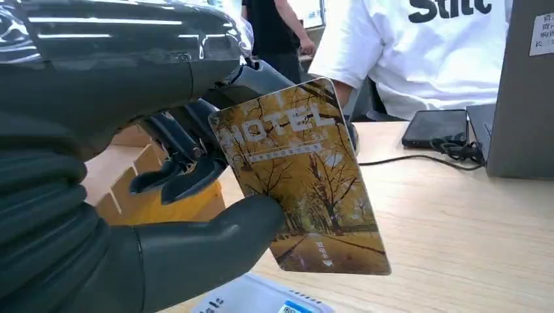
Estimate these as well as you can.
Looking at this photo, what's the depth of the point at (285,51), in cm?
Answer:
194.7
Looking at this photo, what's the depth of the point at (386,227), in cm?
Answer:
25.5
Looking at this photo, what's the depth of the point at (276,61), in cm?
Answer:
197.2
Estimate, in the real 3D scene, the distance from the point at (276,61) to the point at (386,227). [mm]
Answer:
1875
